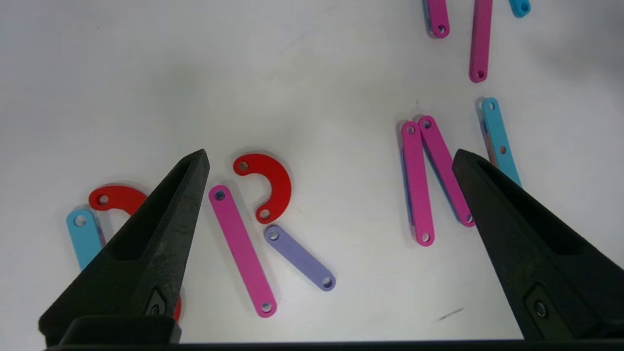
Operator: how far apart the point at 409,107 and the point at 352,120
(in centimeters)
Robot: roughly 6.7 cm
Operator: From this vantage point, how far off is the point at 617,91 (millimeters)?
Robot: It's about 392 mm away.
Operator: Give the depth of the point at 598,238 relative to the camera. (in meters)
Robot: I'd say 0.380 m.
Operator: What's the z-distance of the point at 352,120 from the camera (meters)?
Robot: Somewhere near 0.324 m.
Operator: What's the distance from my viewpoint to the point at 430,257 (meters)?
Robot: 0.336 m or so.
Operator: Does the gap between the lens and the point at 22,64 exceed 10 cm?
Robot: yes
